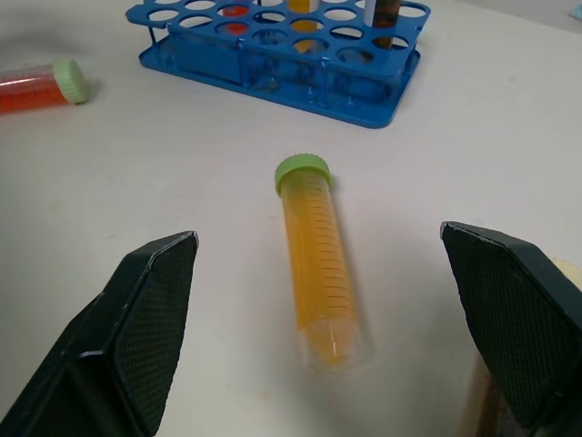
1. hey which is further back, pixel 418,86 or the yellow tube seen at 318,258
pixel 418,86
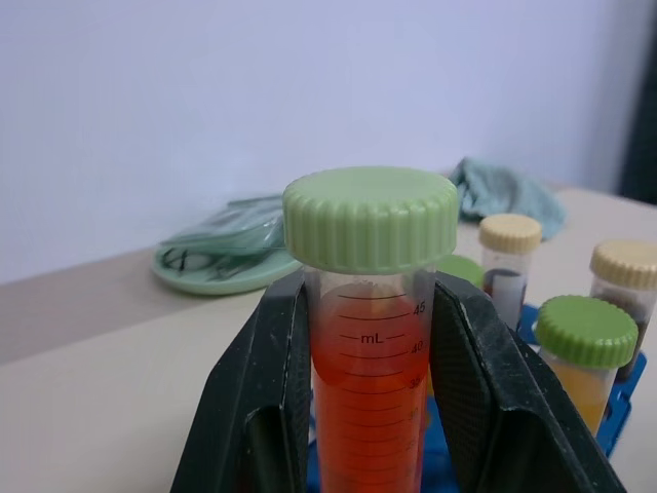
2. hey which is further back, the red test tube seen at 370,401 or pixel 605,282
pixel 605,282
